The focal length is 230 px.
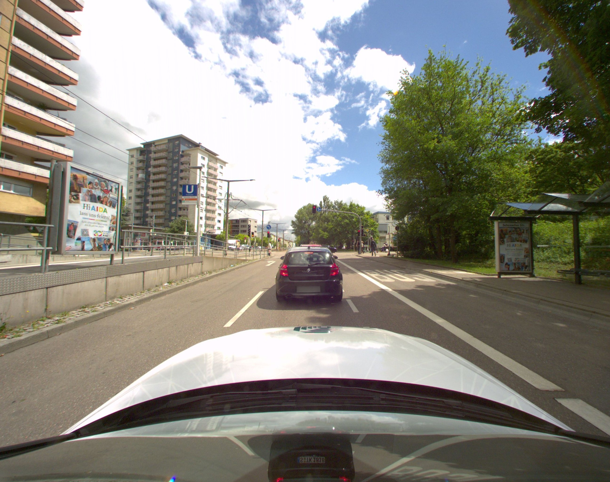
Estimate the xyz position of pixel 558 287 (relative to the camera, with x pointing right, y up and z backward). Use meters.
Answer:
(7.46, -1.41, -6.82)

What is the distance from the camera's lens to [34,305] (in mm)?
4032

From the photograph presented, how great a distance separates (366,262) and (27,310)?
16.4 metres

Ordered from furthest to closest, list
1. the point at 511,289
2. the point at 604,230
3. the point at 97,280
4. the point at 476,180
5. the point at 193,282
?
the point at 476,180
the point at 604,230
the point at 193,282
the point at 511,289
the point at 97,280

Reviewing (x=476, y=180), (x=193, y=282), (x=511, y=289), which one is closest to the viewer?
(x=511, y=289)

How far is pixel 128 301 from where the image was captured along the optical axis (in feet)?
18.1

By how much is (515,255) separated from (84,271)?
13634 millimetres

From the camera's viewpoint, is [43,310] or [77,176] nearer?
[43,310]

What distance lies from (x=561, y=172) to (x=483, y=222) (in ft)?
54.3

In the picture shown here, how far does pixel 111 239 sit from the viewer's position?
18.7 feet

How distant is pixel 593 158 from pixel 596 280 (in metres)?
4.55

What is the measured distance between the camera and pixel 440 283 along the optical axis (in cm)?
838

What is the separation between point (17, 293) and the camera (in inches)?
149

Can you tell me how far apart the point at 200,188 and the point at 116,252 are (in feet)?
17.2

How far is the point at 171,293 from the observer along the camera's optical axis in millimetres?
6916

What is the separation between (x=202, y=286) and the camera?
8171 millimetres

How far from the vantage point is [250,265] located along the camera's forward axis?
15507mm

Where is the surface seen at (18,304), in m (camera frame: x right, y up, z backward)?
(-4.86, -1.07, -3.81)

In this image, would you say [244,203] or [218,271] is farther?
[244,203]

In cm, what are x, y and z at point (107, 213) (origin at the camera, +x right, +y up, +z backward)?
(-494, 62, -559)

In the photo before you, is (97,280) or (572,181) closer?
(97,280)

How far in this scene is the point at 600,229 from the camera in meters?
11.0

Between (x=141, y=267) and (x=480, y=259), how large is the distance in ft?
64.2
